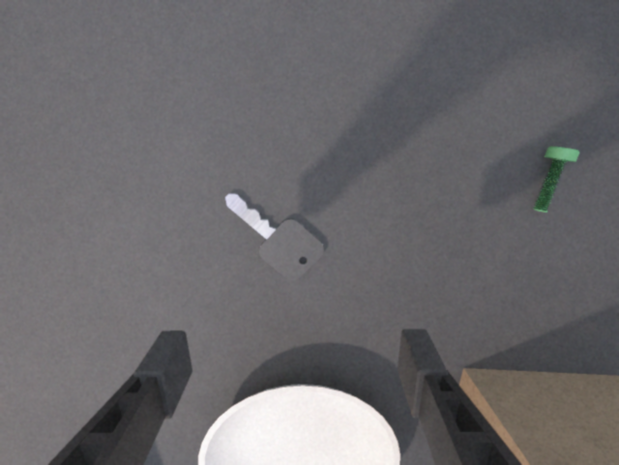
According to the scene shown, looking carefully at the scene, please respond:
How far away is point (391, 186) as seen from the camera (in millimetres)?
151

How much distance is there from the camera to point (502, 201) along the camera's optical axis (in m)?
0.155

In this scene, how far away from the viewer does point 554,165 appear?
5.69 inches

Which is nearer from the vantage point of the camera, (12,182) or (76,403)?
(12,182)

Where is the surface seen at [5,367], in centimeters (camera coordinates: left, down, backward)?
(15.8, 7.0, -17.3)

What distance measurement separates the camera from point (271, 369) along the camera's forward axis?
0.179 m

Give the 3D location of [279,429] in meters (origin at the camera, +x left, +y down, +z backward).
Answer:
(0.017, 0.110, -0.186)

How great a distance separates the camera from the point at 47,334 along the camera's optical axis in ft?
0.551

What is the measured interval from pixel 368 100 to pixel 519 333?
14.5cm

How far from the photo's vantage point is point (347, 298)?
0.550 ft

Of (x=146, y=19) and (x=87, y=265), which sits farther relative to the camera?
(x=87, y=265)

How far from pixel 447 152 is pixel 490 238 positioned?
0.048m

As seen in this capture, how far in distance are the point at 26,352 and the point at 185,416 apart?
0.088 metres

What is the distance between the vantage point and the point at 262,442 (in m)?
0.189

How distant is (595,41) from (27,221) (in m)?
0.256

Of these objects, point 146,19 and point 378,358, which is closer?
point 146,19

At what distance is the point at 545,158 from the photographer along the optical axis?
0.150 metres

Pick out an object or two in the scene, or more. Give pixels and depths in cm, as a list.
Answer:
- bowl (300, 430): 18.7 cm
- bolt (553, 174): 14.5 cm
- key (280, 240): 15.4 cm
